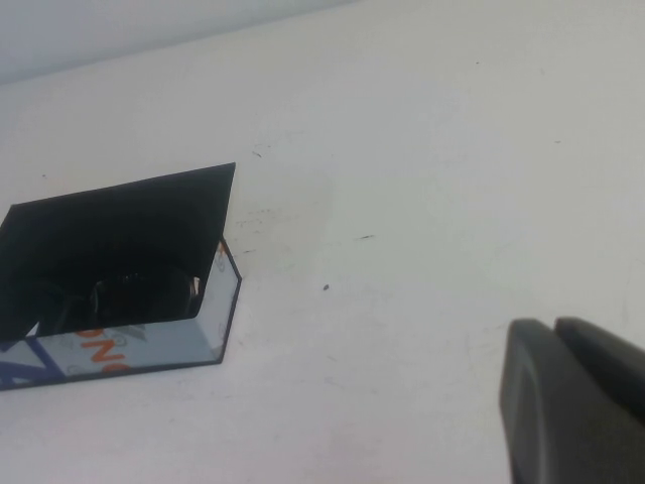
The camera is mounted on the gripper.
From the lens, the spot at pixel <106, 430> is about thirty-three centimetres away.
From the lens, the spot at pixel <169, 57> is about seventy-one centimetres away.
From the lens, the spot at pixel <250, 409> is about thirty-one centimetres away.
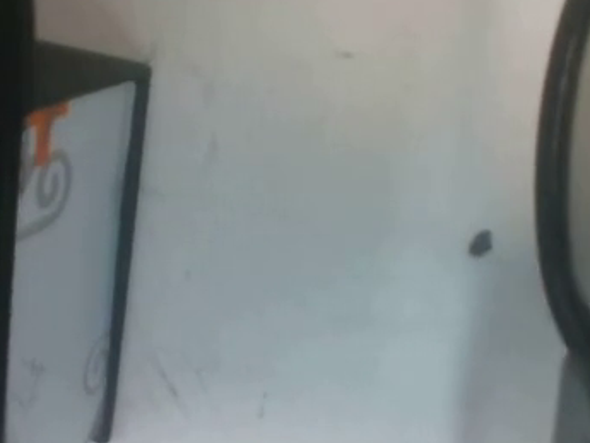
From the lens, the spot at pixel <161, 103> is about sixteen centimetres away.
From the lens, the spot at pixel <144, 262> is about sixteen centimetres away.
From the lens, the spot at pixel <57, 430> is about sixteen centimetres away.
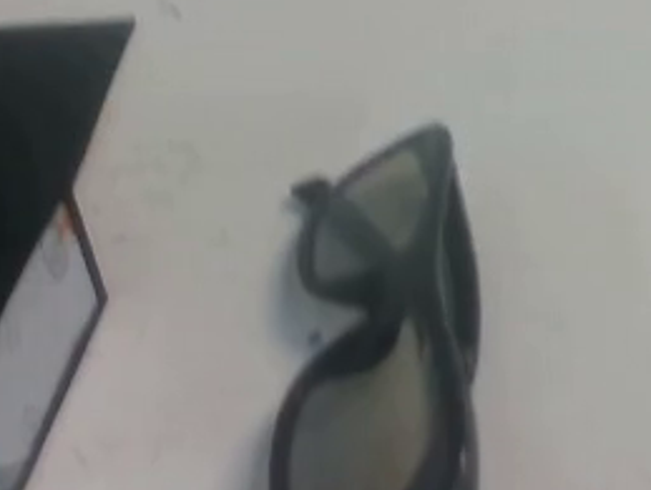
From the lens, the spot at pixel <649, 179> is about thirty-nine centimetres away.
From the lens, the spot at pixel <436, 149> is about thirty-seven centimetres away.
From the lens, the spot at pixel <240, 257> is about forty centimetres away.
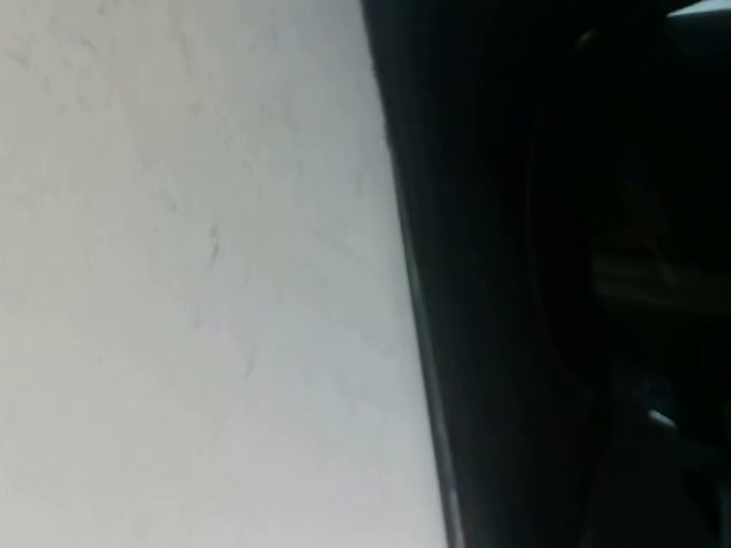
From the lens, the spot at pixel <291, 92> is about fifteen centimetres away.
From the lens, the spot at pixel <316, 371> is about sixteen centimetres away.
From the lens, the spot at pixel <424, 543> is about sixteen centimetres away.
